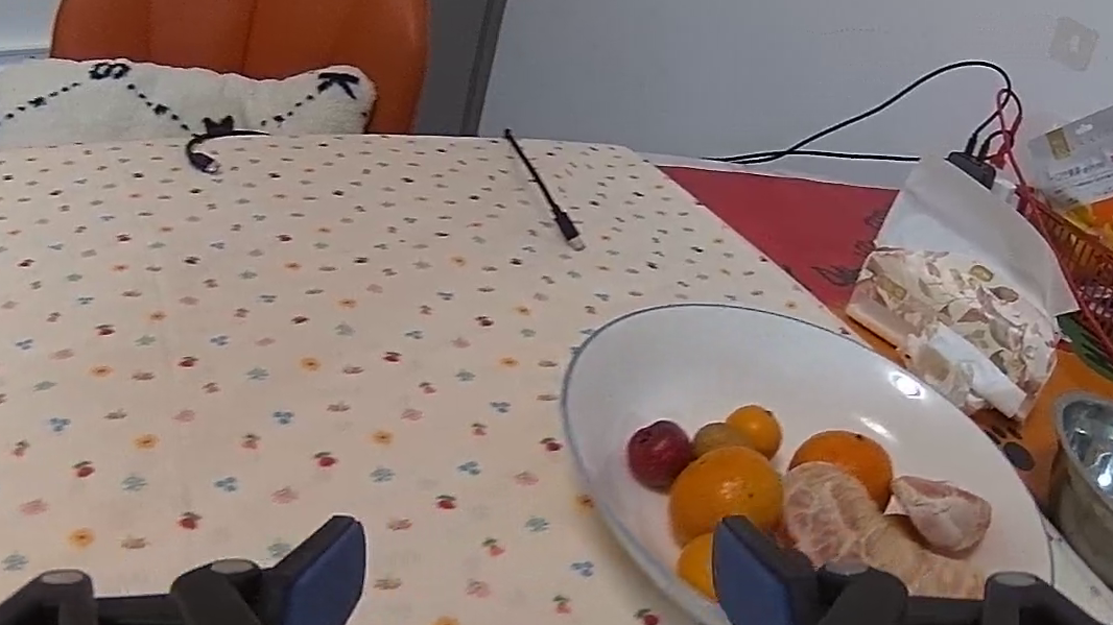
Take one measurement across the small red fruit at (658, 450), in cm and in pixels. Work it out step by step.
Physical span ≈ 2.5 cm
Endpoints: (636, 478), (680, 426)
Span in pixels = √((680 − 636)² + (478 − 426)²) = 68 px
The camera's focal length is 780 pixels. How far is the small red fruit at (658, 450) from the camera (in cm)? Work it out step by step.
Depth = focal length × physical span ÷ span in pixels = 780 × 2.5 ÷ 68 = 28.7 cm
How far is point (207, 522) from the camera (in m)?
0.230
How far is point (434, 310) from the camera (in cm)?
37.0
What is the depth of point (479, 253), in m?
0.426
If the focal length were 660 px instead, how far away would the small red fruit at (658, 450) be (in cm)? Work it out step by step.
Depth = focal length × physical span ÷ span in pixels = 660 × 2.5 ÷ 68 = 24.3 cm
